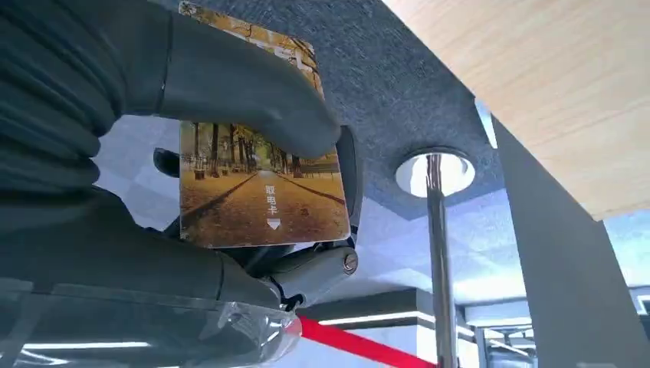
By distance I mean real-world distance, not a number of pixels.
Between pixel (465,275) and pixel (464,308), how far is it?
0.81 m
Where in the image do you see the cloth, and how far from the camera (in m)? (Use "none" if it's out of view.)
none
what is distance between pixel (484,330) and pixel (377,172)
2.29 m
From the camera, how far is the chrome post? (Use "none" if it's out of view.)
1.24 m
